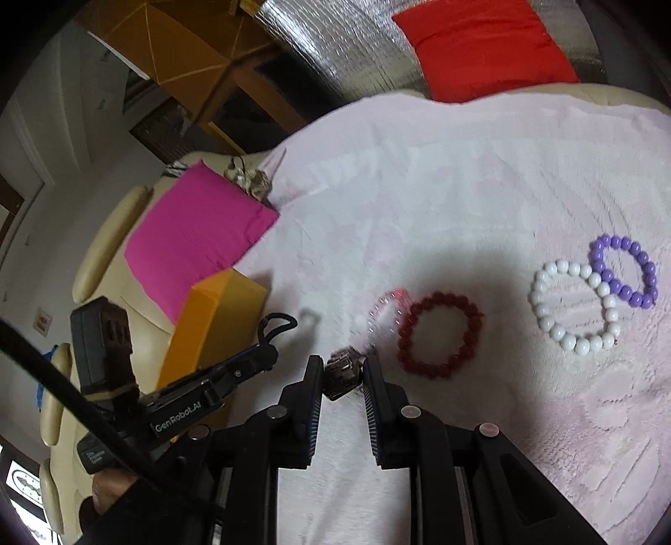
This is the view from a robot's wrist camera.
Operator: If you stretched a string from the surface at column 347, row 320 straight to the surface at column 496, row 112, how long would it be? Use centimetres. Leave out the unit.
Robot: 37.6
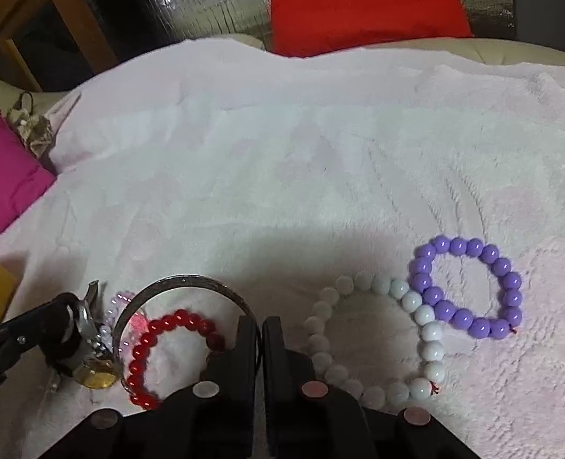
Operator: If you stretched a string from the surface at column 469, row 281 straight to the surface at column 418, row 362, how long would it be? Use centimetres. Leave out the unit.
Robot: 4.9
